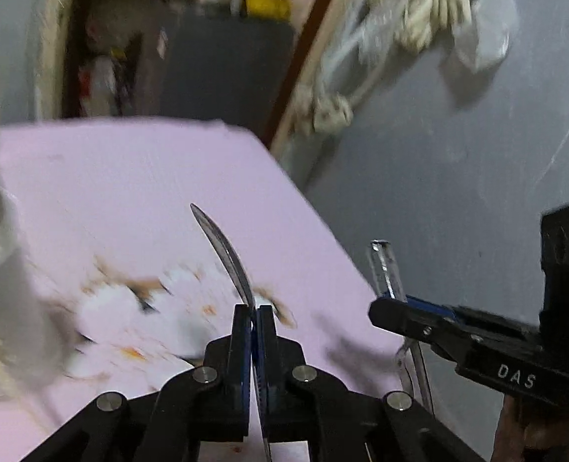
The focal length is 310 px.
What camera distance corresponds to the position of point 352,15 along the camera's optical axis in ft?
2.275

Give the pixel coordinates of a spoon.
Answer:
[224, 254]

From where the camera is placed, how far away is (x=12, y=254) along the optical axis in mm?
87

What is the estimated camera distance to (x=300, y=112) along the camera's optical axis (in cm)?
80.4

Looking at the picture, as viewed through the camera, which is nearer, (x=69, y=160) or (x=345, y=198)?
(x=69, y=160)

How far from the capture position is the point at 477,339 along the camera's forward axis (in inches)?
4.79

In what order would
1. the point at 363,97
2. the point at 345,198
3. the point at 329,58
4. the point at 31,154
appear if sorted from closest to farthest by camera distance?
the point at 31,154 < the point at 329,58 < the point at 363,97 < the point at 345,198

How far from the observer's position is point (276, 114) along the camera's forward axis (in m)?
0.970

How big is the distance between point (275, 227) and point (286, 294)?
0.093m

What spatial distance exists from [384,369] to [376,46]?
71.1 cm

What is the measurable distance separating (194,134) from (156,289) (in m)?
0.281

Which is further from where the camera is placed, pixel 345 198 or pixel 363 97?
pixel 345 198

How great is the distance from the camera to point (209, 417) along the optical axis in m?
0.066

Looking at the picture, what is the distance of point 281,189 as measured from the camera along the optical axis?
16.49 inches

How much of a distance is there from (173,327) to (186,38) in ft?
3.308

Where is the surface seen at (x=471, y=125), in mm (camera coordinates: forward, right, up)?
(576, 434, 240)

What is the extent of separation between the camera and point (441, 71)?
0.611 meters

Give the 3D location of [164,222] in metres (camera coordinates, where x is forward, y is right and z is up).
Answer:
(0.287, -0.118, 0.009)

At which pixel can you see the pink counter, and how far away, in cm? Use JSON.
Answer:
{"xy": [136, 173], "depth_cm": 31.7}
